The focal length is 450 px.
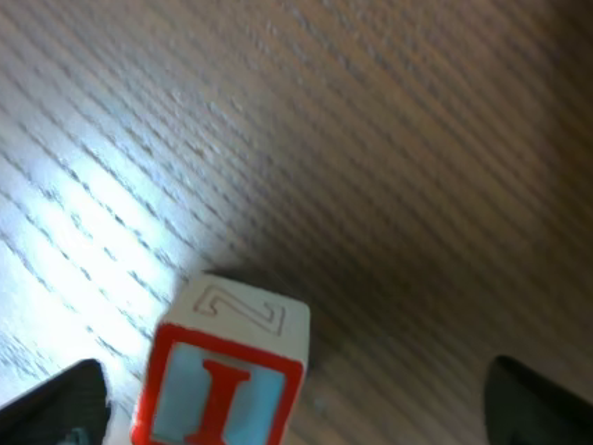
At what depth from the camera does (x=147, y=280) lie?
0.12 metres

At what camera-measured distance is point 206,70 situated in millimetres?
105

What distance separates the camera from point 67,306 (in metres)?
0.12

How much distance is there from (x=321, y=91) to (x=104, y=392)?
0.08 metres

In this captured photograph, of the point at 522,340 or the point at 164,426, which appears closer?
the point at 164,426

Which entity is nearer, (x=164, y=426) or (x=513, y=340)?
(x=164, y=426)

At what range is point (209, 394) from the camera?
88 millimetres

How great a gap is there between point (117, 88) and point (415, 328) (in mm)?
95

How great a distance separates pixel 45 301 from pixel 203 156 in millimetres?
59

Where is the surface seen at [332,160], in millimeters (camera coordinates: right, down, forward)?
(9, -15, 108)

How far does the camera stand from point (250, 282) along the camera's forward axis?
11.5 cm

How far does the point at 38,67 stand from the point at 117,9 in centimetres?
2.4

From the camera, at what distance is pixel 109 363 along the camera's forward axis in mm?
121

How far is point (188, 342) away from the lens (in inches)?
3.39

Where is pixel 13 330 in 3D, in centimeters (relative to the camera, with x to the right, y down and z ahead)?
(-7.7, 2.9, 12.0)

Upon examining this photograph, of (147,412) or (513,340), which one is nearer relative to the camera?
(147,412)

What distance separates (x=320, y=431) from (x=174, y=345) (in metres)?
0.06

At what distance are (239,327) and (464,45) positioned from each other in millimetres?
79

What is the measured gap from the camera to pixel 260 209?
0.11 m

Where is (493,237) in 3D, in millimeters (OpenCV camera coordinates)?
(48, 4, 110)

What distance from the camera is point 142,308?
11.7 cm
